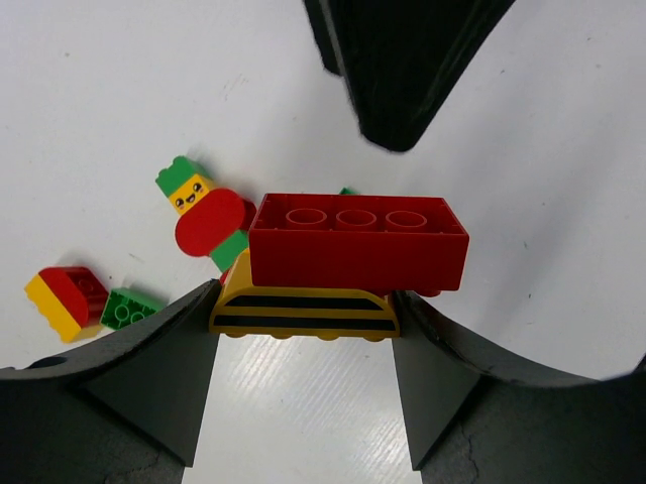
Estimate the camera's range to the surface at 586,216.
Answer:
11.5 inches
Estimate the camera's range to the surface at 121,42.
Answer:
14.3 inches
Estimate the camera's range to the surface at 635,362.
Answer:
11.1 inches
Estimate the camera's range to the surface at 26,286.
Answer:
13.1 inches
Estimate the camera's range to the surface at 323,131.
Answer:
12.9 inches
